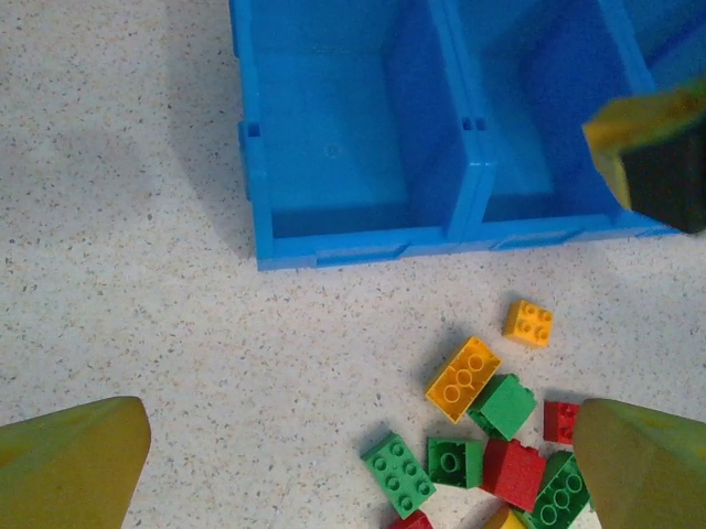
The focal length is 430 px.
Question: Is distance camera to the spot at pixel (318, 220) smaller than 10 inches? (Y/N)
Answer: N.

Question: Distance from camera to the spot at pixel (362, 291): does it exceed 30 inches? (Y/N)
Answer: N.

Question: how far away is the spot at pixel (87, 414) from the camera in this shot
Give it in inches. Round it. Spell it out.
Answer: Three inches.

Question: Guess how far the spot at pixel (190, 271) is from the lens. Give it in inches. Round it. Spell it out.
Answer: Thirteen inches.

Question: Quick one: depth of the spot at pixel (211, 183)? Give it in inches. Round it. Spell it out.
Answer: Fourteen inches.

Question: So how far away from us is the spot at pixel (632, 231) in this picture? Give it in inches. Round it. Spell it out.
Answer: Fifteen inches.

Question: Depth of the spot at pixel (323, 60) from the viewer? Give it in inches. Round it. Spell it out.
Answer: Sixteen inches.

